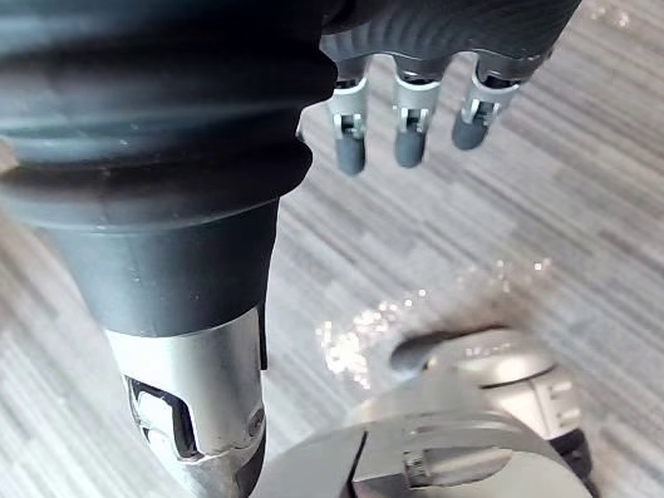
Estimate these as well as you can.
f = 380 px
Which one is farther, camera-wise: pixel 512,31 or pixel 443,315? Pixel 443,315.
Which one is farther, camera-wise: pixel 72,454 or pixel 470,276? Pixel 72,454.
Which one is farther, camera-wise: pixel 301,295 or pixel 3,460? Pixel 3,460.
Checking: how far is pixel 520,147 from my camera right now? 22.8 in.
